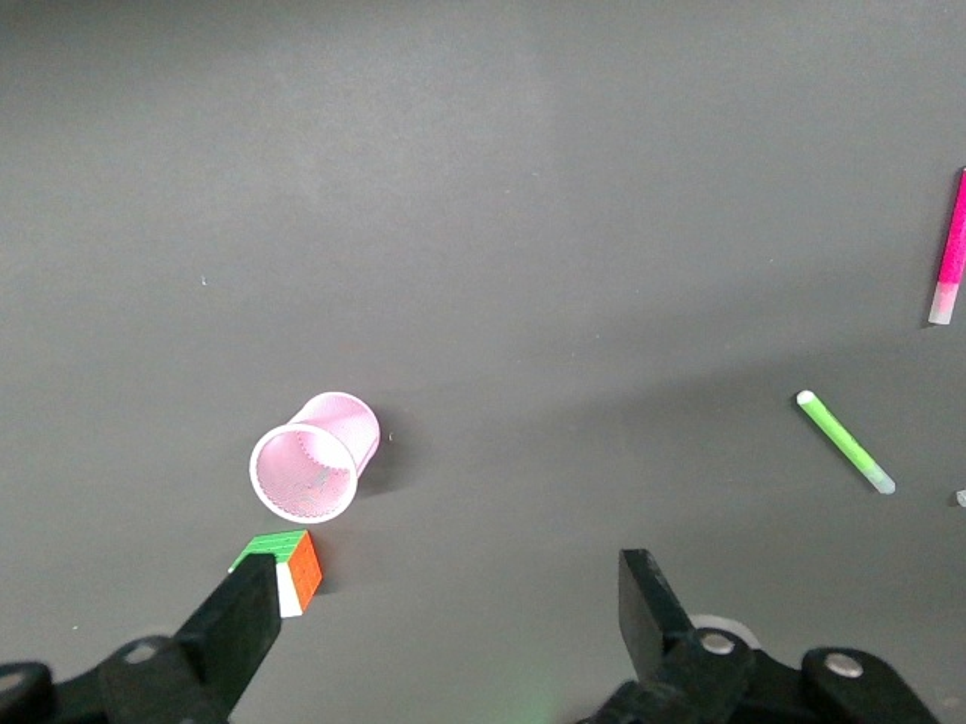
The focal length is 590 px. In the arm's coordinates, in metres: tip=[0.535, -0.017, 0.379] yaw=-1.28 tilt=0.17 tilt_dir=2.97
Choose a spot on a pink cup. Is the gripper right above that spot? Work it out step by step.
Pink cup: pixel (307, 466)
Going straight down, the gripper lands at: (508, 335)
Error right in the picture ~ -0.183 m
Error up in the picture ~ -0.113 m
Picture right, in the arm's axes = (cos(yaw), sin(yaw)) = (cos(-1.28), sin(-1.28)) = (0.287, -0.958)
Picture up, in the arm's axes = (-sin(yaw), cos(yaw)) = (0.958, 0.287)
Move = error right * picture right + error up * picture up = -0.183 * (0.287, -0.958) + (-0.113) * (0.958, 0.287) = (-0.161, 0.143) m
Target = tip + move = (0.535, -0.017) + (-0.161, 0.143) = (0.374, 0.126) m
Length of the move = sqrt((-0.161)**2 + 0.143**2) = 0.215 m
Lined up (within 0.02 m)? 0.215 >= 0.02, so no
